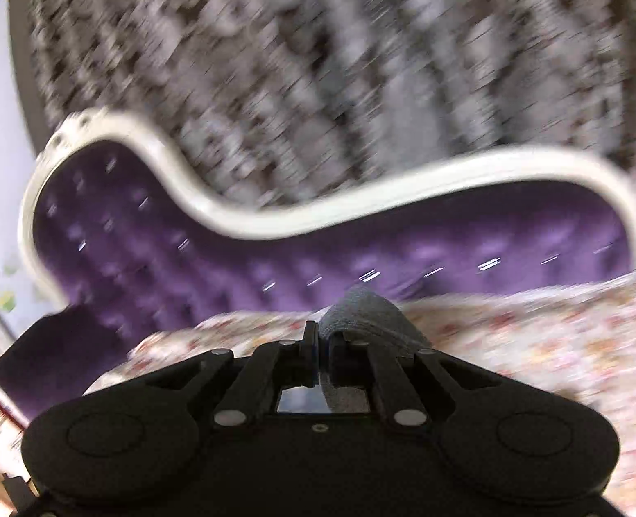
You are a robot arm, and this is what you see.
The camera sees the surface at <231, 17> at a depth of 0.361 metres.
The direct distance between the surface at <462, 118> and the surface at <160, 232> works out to 0.537 metres.
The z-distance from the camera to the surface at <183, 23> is 0.350 metres.
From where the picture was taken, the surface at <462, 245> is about 0.365 metres away.
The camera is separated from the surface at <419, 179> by 0.377 metres.
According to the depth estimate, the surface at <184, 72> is 0.391 metres from the camera.
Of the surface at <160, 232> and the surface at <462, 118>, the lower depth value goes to the surface at <462, 118>.
